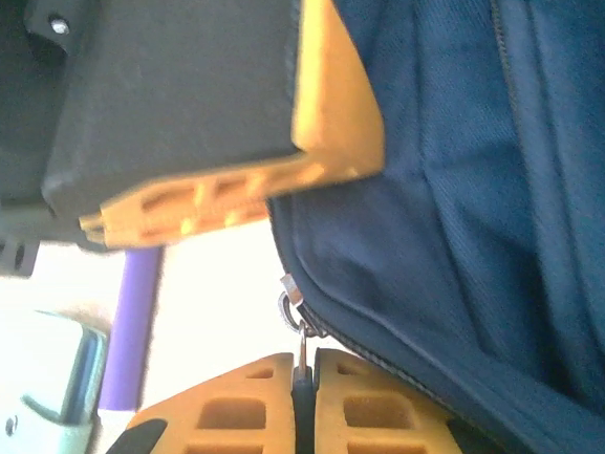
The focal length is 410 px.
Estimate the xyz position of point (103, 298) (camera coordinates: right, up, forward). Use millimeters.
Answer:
(-110, -39, 227)

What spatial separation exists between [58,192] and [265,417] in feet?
0.155

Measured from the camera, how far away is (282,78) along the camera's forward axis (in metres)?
0.067

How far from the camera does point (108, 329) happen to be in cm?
21.7

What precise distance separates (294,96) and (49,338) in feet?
0.687

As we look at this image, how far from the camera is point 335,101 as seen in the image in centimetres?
7.1

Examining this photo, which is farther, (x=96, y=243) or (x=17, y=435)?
(x=17, y=435)

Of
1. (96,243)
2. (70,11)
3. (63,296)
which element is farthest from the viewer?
(63,296)

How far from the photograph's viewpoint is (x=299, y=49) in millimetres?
69

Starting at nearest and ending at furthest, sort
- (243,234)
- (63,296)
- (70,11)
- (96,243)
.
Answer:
1. (70,11)
2. (96,243)
3. (243,234)
4. (63,296)

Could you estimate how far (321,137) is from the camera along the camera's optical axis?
0.067 m

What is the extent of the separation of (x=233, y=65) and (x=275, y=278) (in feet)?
0.363

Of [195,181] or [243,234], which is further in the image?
[243,234]

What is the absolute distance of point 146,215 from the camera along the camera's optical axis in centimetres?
7.2

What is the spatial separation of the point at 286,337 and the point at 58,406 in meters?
0.123

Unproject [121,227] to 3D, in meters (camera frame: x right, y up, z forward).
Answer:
(-0.033, 0.000, 0.074)

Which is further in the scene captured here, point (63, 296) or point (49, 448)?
point (63, 296)

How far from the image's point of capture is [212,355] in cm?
17.3

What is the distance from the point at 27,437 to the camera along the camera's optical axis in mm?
193

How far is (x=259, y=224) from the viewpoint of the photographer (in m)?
0.176

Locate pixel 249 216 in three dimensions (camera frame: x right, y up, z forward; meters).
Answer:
(-0.013, 0.003, 0.103)

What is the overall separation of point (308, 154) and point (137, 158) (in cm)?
2.7

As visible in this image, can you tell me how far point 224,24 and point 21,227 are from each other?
4.4cm
